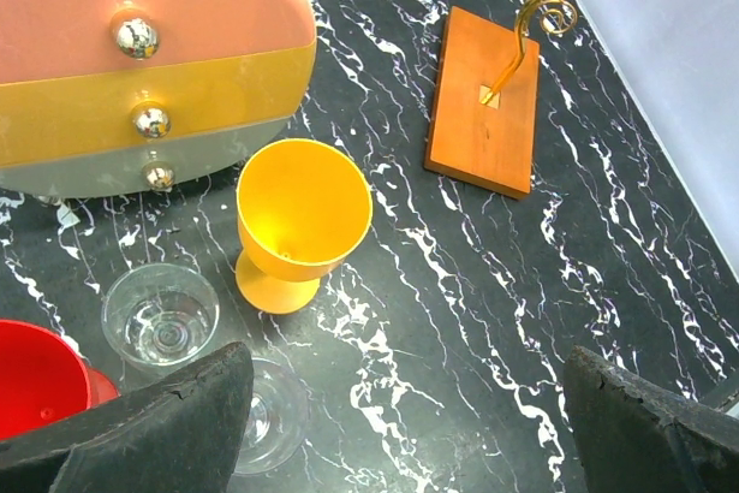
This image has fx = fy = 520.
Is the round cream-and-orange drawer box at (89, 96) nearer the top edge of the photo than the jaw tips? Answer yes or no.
Yes.
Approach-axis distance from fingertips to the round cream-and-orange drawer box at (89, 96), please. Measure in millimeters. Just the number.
192
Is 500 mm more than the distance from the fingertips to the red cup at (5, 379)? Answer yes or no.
Yes.
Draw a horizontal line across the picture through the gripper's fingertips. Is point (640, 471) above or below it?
Below.
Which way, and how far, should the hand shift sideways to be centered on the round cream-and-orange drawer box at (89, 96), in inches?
7.2 left
